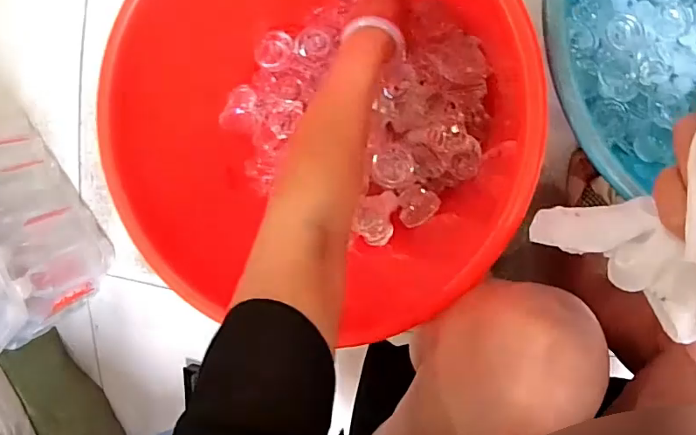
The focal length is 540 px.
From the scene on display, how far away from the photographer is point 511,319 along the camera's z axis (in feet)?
0.981

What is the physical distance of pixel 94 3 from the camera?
0.762 m

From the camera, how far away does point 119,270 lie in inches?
33.27

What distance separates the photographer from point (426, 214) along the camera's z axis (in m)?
0.587

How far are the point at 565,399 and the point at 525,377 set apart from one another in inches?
1.08

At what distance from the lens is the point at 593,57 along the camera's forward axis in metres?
0.532

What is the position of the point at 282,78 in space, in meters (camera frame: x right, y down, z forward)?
(-0.080, -0.164, 0.619)

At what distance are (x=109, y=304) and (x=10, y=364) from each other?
0.222m

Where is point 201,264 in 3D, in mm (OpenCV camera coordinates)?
(-157, 49, 557)

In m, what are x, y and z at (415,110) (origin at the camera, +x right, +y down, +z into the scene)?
(0.071, -0.115, 0.566)

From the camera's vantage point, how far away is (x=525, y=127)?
343 millimetres

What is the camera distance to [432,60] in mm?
547

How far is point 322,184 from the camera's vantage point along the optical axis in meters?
0.366

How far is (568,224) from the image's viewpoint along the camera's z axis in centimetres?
21.5
